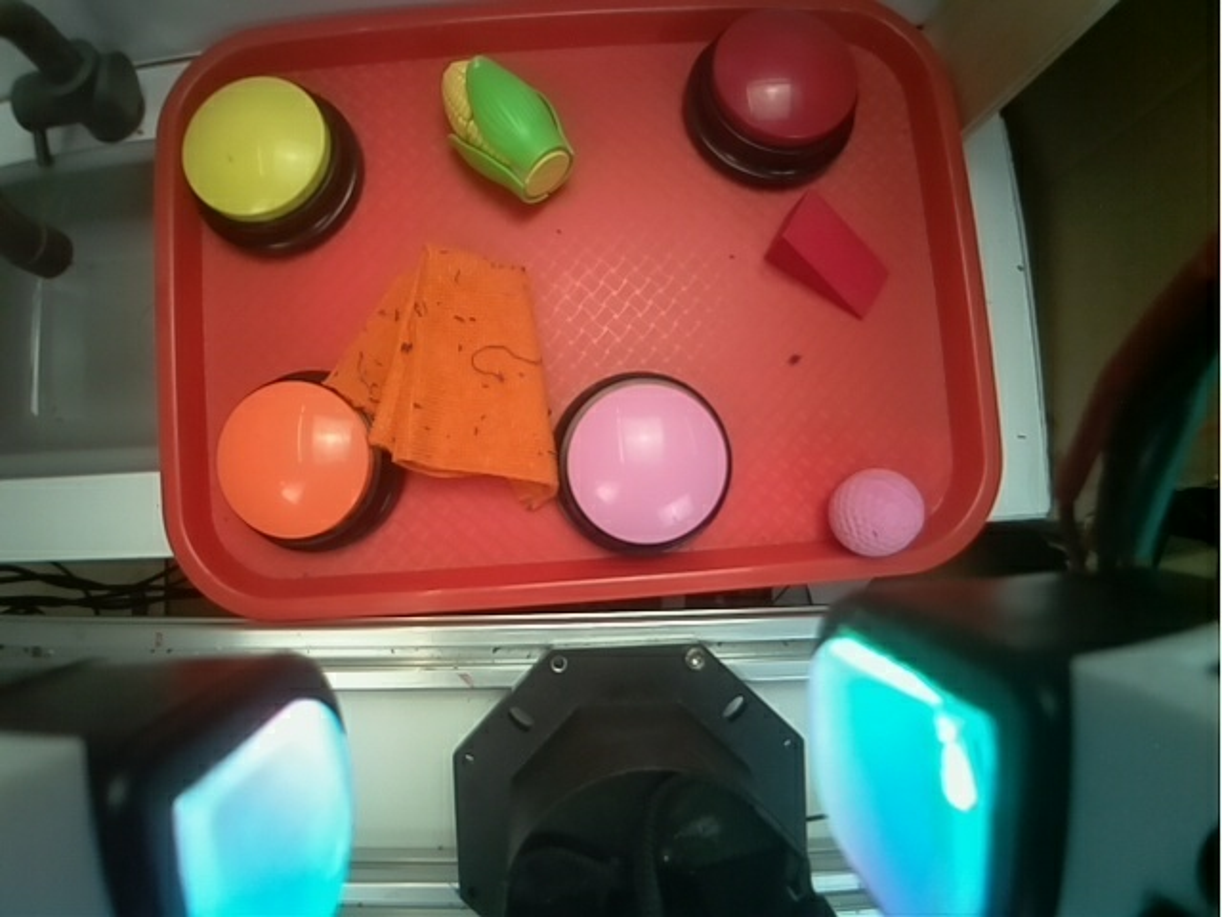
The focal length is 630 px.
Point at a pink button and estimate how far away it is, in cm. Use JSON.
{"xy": [644, 461], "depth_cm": 26.8}
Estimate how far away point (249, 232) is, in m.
0.283
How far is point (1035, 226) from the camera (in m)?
0.314
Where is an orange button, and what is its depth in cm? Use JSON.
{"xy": [296, 461], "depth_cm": 26.7}
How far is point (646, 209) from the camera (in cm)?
30.6
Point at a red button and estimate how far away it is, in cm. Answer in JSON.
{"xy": [778, 88], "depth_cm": 27.7}
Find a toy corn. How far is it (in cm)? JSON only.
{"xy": [508, 128], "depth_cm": 26.8}
